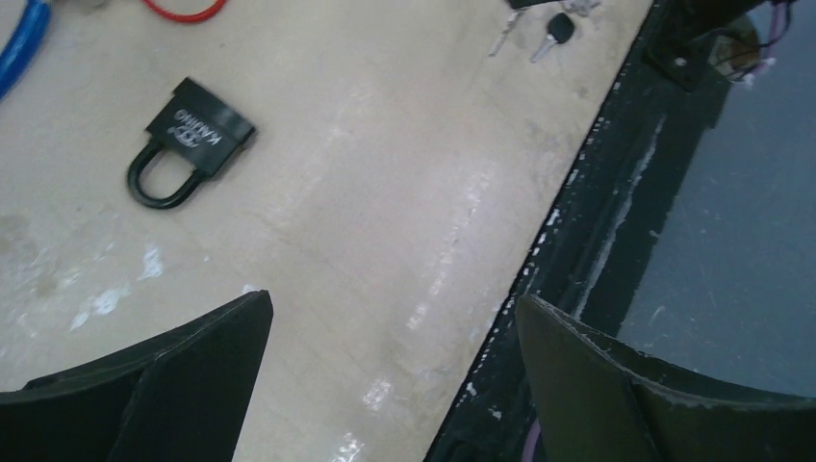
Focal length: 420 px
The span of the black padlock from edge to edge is 5 centimeters.
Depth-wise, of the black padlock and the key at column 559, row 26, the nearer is the black padlock.
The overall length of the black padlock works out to 9 centimeters.
